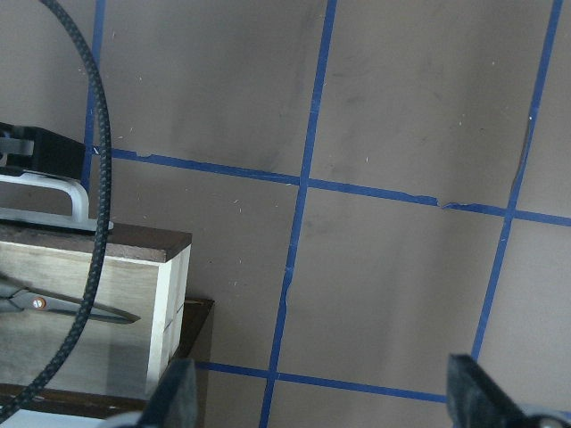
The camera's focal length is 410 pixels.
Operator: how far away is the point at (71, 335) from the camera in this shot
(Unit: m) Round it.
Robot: 0.27 meters.
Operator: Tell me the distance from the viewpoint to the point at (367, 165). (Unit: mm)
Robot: 462 millimeters.
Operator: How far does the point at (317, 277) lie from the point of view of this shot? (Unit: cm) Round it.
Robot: 48 centimeters.
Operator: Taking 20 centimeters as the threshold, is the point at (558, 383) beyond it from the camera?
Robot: Yes.
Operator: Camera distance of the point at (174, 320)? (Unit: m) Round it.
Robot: 0.33 meters.
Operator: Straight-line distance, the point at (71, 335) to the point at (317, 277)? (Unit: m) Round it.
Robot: 0.27 meters.
